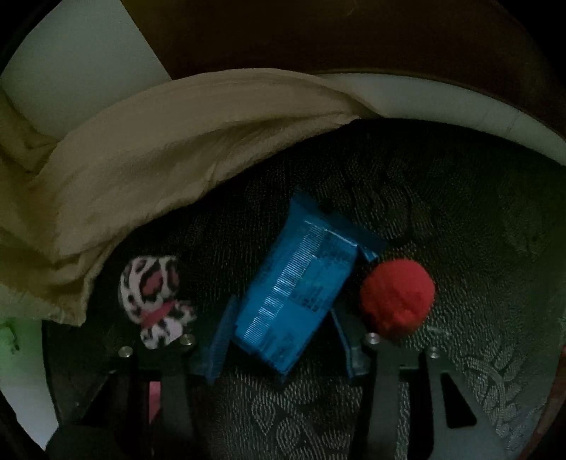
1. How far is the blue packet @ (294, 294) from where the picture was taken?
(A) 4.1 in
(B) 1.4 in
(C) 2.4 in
A
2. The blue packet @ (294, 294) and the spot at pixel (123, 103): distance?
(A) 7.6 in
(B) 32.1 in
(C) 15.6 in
A
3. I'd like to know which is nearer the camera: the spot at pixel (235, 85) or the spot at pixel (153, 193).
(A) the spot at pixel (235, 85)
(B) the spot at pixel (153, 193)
A
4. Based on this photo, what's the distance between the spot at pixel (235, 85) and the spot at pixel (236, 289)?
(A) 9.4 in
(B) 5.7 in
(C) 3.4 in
B
